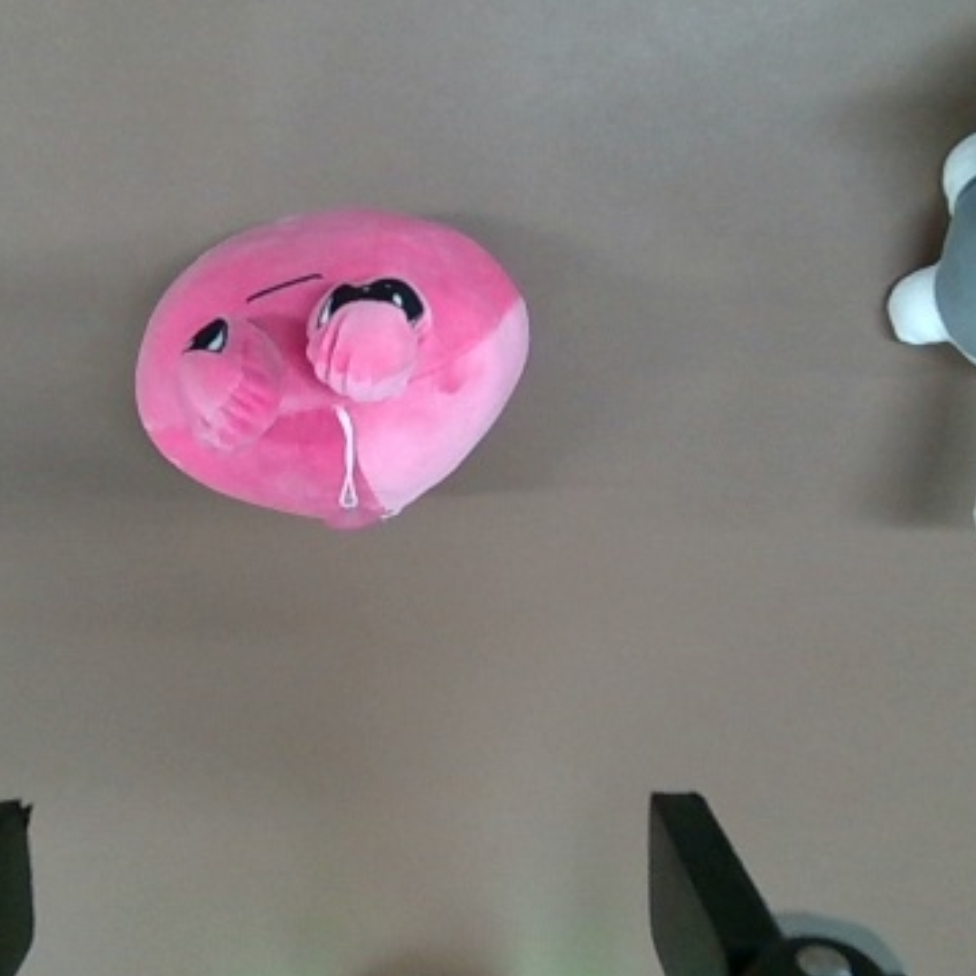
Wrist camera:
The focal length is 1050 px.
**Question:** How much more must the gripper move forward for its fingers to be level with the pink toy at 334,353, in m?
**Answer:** 0.240 m more.

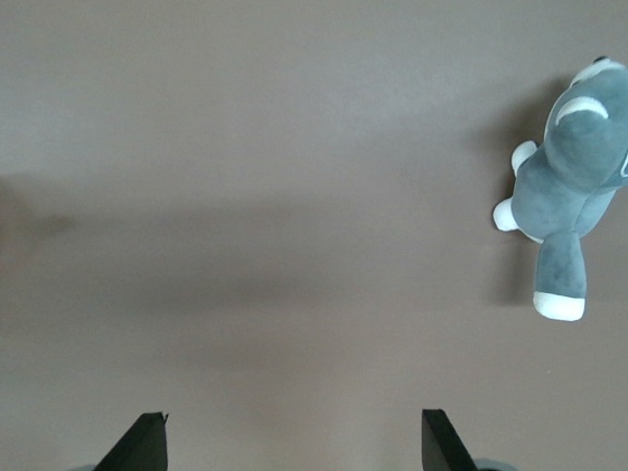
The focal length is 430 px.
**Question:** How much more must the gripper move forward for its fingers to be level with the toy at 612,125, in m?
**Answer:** 0.238 m more.

